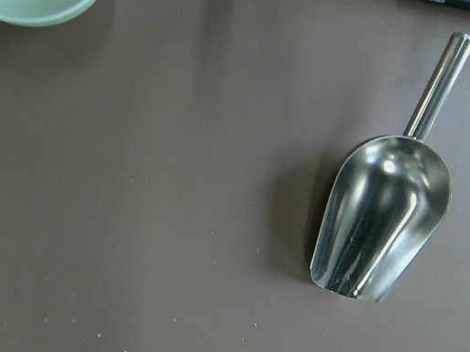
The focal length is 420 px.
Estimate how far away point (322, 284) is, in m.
0.371
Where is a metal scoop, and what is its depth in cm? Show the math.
Pixel: (390, 194)
Edges: (347, 295), (459, 33)
Span in pixels = sqrt((459 - 347)**2 + (295 - 33)**2) = 285 px
True span ~ 23.8 cm
Distance = focal length * true span / span in pixels = 420 * 23.8 / 285 = 35.1 cm
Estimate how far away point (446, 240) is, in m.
0.391
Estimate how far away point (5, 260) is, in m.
0.351
